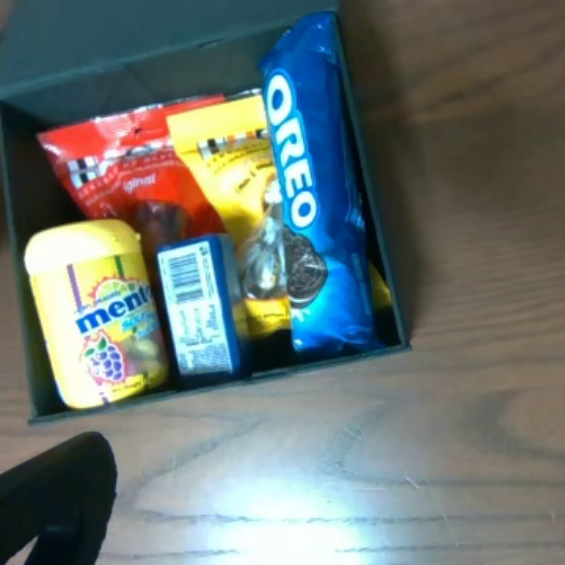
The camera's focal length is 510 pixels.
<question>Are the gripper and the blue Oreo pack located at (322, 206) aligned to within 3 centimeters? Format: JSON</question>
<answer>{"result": true}</answer>
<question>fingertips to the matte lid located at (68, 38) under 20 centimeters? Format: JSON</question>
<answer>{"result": false}</answer>
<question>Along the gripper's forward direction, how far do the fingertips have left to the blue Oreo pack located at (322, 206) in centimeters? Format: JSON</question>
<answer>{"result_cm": 16.7}</answer>
